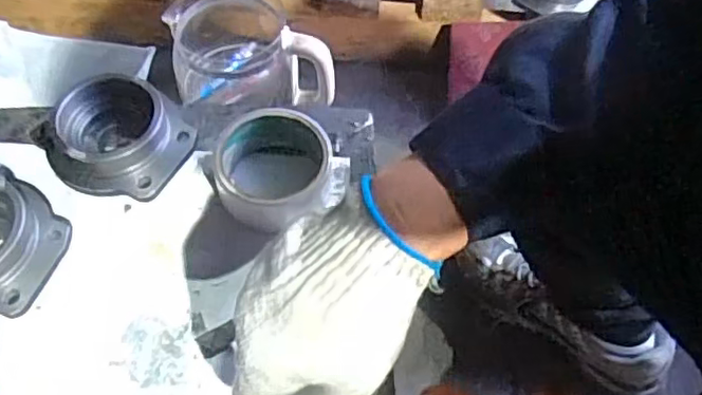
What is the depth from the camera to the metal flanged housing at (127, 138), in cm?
51.0
